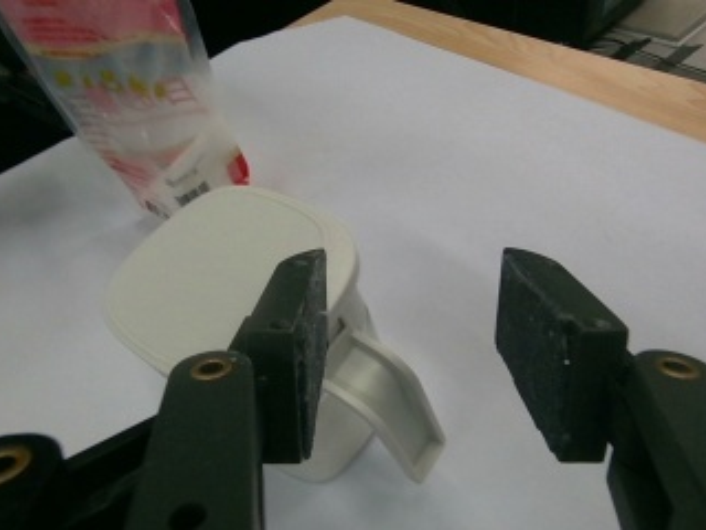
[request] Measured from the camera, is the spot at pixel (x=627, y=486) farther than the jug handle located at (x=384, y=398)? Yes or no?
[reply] No.
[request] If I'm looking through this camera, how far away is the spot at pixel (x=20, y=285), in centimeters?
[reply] 37.4 centimeters.
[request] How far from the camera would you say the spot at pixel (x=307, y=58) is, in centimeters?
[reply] 49.3 centimeters.
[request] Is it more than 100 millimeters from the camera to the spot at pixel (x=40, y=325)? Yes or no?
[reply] Yes.
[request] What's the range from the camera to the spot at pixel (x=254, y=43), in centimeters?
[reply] 54.9 centimeters.
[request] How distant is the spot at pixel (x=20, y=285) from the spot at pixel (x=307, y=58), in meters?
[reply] 0.329 meters.
